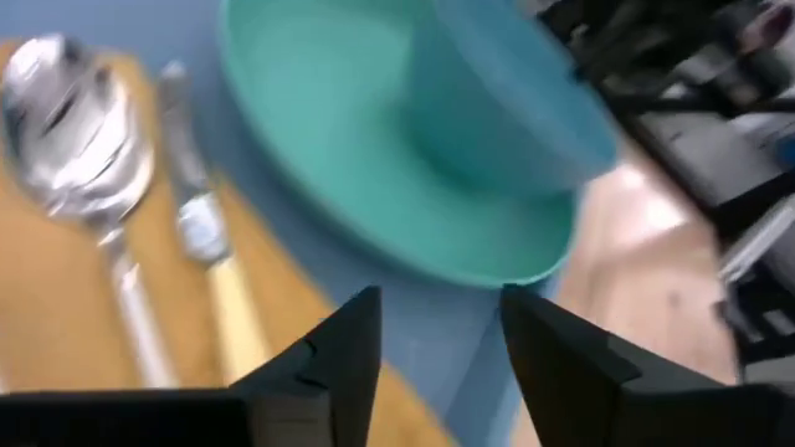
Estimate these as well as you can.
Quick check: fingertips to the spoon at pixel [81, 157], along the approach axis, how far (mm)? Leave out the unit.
51
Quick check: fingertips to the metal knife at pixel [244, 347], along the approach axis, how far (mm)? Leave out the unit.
26
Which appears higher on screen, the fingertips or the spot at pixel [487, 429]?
the fingertips
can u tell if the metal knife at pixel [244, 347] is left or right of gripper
left
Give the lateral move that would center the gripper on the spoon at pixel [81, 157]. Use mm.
left: 129
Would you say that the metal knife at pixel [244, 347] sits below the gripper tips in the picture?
yes
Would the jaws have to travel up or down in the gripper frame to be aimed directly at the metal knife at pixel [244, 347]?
down
